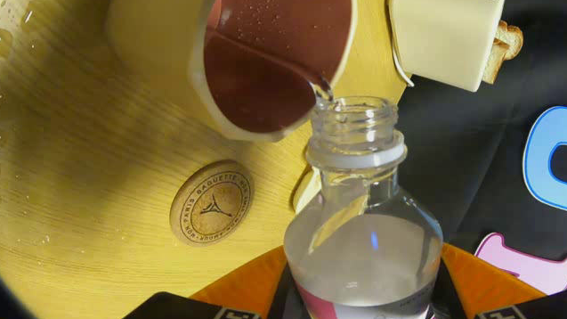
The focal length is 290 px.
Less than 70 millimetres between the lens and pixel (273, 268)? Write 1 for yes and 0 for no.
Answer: 0
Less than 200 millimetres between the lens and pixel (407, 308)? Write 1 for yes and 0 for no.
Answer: 1
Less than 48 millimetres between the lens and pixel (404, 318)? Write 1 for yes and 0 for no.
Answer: 0
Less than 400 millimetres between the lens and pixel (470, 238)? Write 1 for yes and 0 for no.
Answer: 0
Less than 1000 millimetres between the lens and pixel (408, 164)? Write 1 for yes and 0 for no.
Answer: 1
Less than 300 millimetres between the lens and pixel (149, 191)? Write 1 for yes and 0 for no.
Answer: 1
